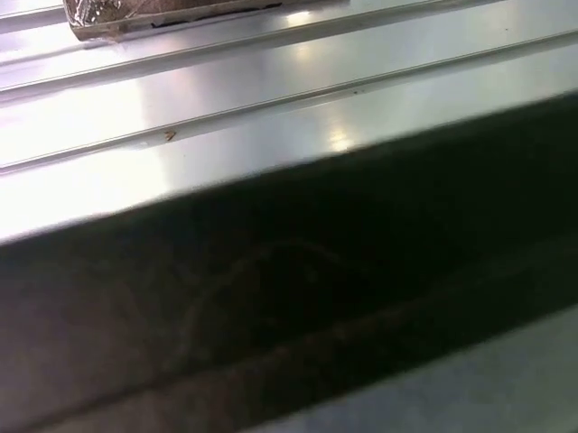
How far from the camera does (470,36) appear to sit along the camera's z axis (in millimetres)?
227

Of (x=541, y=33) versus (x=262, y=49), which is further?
(x=541, y=33)

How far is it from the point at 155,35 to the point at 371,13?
0.130 meters

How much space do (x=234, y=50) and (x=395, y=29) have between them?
0.331 feet

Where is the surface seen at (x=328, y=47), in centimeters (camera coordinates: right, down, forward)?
(2.4, -10.4, 21.3)

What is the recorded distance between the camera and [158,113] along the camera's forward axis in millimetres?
197

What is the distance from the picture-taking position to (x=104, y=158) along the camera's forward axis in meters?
0.191

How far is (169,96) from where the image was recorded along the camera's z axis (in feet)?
0.652

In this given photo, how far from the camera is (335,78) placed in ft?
0.698

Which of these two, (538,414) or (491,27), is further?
(491,27)

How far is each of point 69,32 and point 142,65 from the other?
42 mm

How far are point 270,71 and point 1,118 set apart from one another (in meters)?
0.146

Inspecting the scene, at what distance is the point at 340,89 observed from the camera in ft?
0.704

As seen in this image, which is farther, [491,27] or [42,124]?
[491,27]

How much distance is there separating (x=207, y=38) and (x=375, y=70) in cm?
10.1

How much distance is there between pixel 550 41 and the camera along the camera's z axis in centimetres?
23.5

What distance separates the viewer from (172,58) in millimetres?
200

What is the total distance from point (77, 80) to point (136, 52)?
35 millimetres

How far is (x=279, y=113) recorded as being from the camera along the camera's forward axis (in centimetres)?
20.7

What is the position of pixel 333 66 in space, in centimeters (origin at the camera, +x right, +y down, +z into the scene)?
(2.7, -9.3, 21.3)

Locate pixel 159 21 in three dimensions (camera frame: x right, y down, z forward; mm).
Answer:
(-72, -111, 196)
